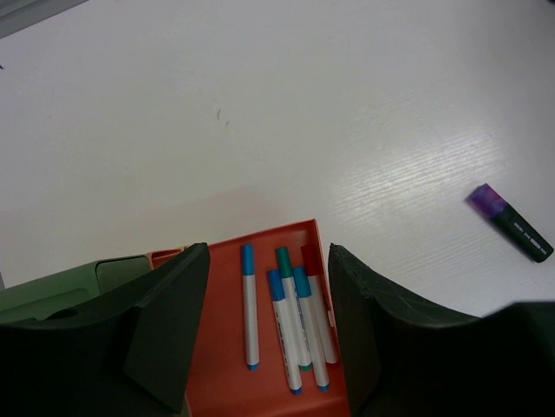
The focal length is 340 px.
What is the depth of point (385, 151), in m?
0.407
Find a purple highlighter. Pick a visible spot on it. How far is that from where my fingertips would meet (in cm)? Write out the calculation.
Where the fingertips would meet: at (265, 251), depth ≈ 14.9 cm
Purple highlighter: at (486, 201), depth ≈ 38.0 cm
Forward = object depth − fingertip depth = 38.0 − 14.9 = 23.1 cm
Right of the fingertips ≈ 23.9 cm
Down from the fingertips ≈ -2.6 cm
Straight-line distance = √(forward² + right² + down²) = √(23.1² + 23.9² + (-2.6)²) = 33.3 cm
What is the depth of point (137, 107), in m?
0.439
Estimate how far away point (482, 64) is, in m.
0.400
